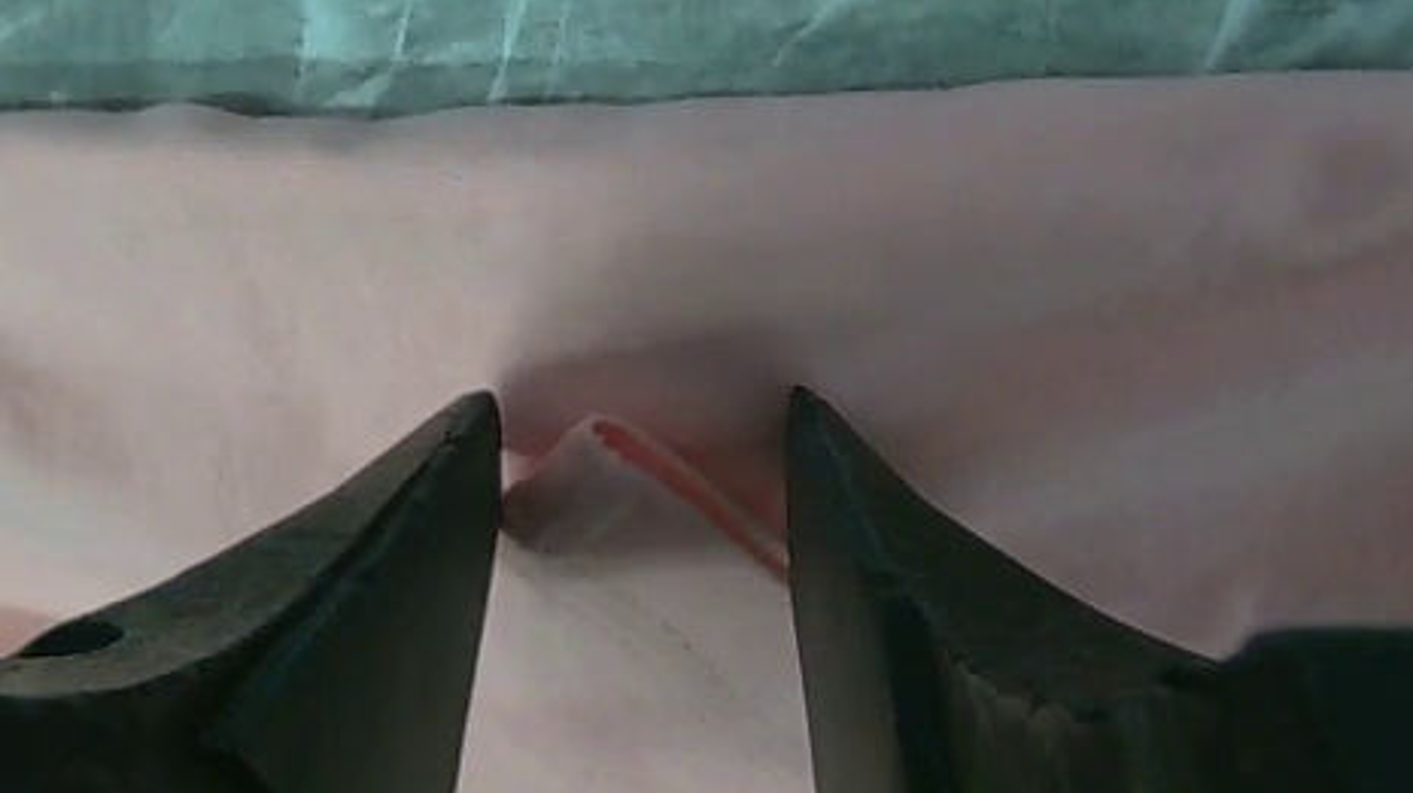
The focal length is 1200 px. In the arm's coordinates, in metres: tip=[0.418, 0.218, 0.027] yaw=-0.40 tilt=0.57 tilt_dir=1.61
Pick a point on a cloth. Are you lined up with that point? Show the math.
Cloth: at (1052, 256)
Spot straight below the gripper: (638, 427)
Error right in the image ≈ 0.047 m
Error up in the image ≈ 0.024 m
Image right, in the arm's axes = (cos(yaw), sin(yaw)) = (cos(-0.40), sin(-0.40)) = (0.921, -0.389)
Image up, in the arm's axes = (-sin(yaw), cos(yaw)) = (0.389, 0.921)
Move = error right × image right + error up × image up = 0.047 × (0.921, -0.389) + 0.024 × (0.389, 0.921) = (0.053, 0.004) m
Goal = tip + move = (0.418, 0.218) + (0.053, 0.004) = (0.471, 0.222) m
Length of the move = √(0.053² + 0.004²) = 0.053 m
Lined up (within 0.02 m)? 0.053 ≥ 0.02, so no
